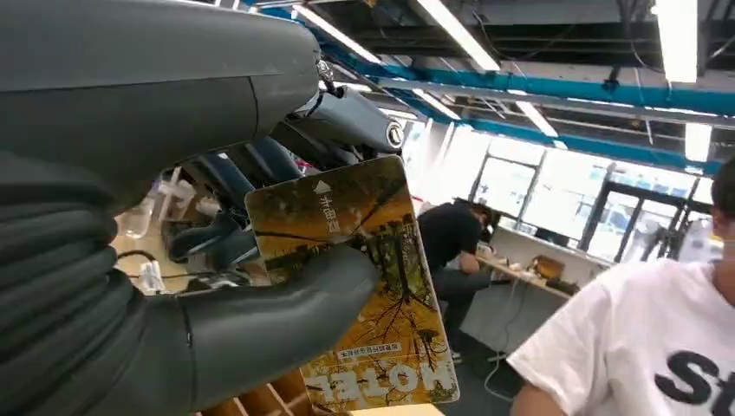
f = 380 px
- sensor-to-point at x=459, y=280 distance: 2.3 meters
